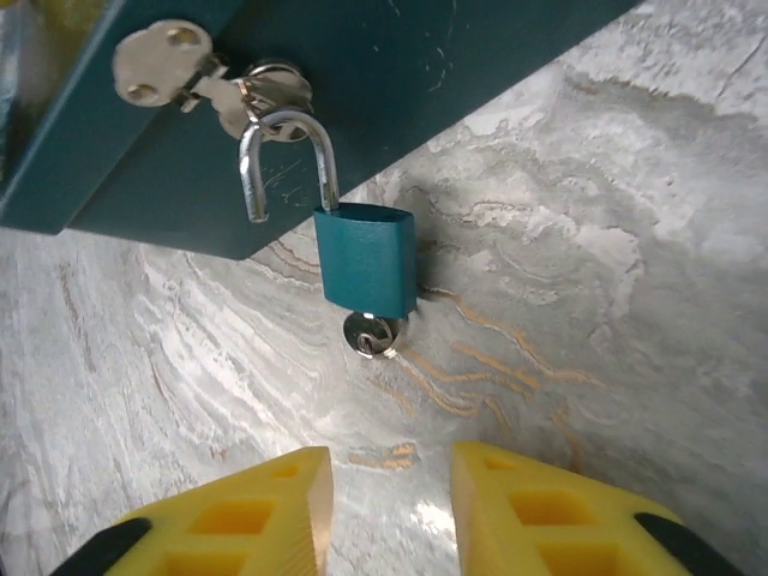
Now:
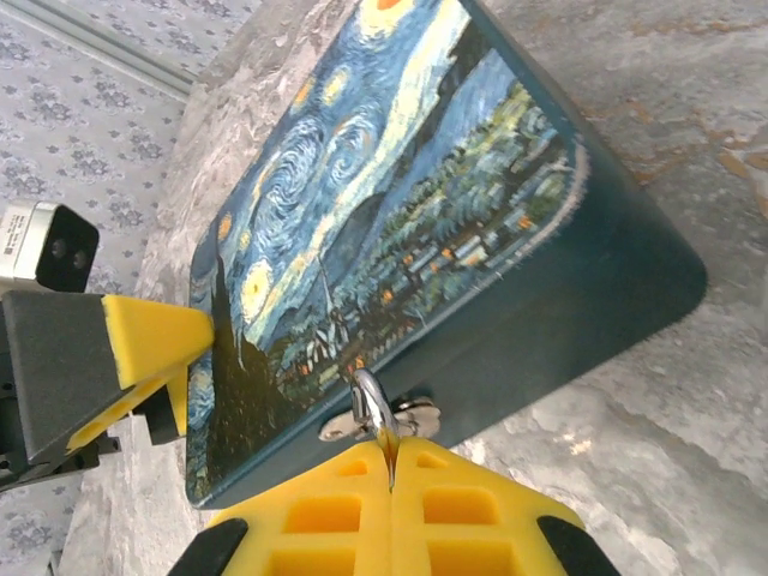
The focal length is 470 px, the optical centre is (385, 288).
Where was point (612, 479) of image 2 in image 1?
[563, 172]
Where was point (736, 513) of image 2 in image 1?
[729, 168]
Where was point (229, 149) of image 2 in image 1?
out of view
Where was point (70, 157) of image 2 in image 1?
out of view
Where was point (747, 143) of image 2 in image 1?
out of view
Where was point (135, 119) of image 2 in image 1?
out of view
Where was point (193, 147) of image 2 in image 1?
out of view
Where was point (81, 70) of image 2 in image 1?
out of view
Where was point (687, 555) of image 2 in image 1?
[652, 239]
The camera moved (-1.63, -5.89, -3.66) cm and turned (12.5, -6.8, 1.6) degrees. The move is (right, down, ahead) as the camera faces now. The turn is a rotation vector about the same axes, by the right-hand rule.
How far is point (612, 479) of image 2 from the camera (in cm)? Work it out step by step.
Match in image 1: (563, 172)
Lens distortion: small
Corrected for the turn = (563, 172) rotated by (-12.5, 6.8, -1.6) degrees = (621, 268)
Parallax in y = 268 - 479 = -211 px
Pixels from centre = 268 - 288 = -20 px
Depth = (focal length * move down - pixels from centre * move ahead) / parallax = (470 * (-5.89) - (-20) * (-3.66)) / (-211) = (-2768.3 - 73.2) / (-211) = -2841.5 / (-211) = 13.5 cm
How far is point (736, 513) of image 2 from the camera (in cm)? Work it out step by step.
Match in image 1: (729, 168)
Lens distortion: small
Corrected for the turn = (729, 168) rotated by (-12.5, 6.8, -1.6) degrees = (806, 256)
Parallax in y = 256 - 513 = -257 px
Pixels from centre = 256 - 288 = -32 px
Depth = (focal length * move down - pixels from centre * move ahead) / parallax = (470 * (-5.89) - (-32) * (-3.66)) / (-257) = (-2768.3 - 117.12) / (-257) = -2885.42 / (-257) = 11.2 cm
